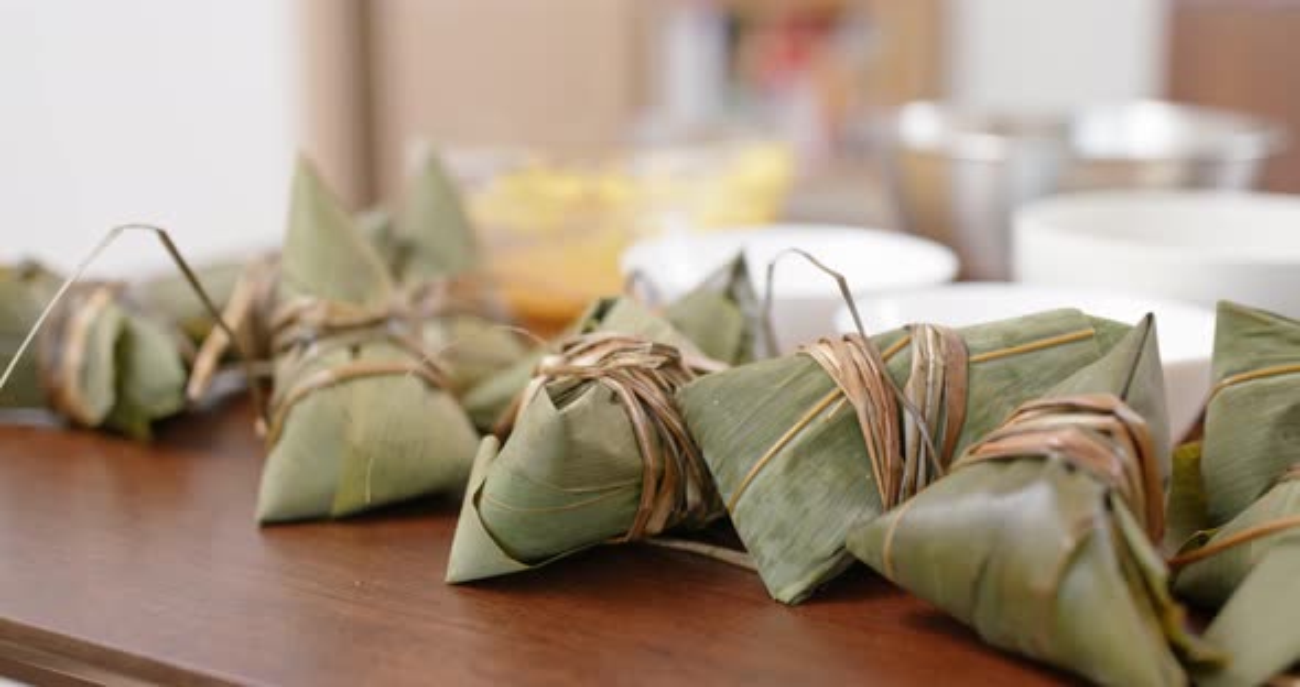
(1) I need to know which of the metal pot @ (1052, 159) and the rice dumpling @ (862, 430) is farther from the camera.
Solution: metal pot
(2) Give me the range from the camera to the point at (428, 410). [m] Just the number.
Solution: 0.589
(3) For this image, determine the depth of the point at (765, 450). [m] Just the number.
Solution: 0.529
(4) From the camera, how far is the point at (364, 500) (m)? Just the number.
Solution: 0.571
(5) Is the point at (618, 357) less than 0.4 meters from the camera?
Solution: Nope
(6) For the log: distance between the point at (364, 500) and the metal pot @ (1052, 159) (m)? Just the number.
Solution: 0.414
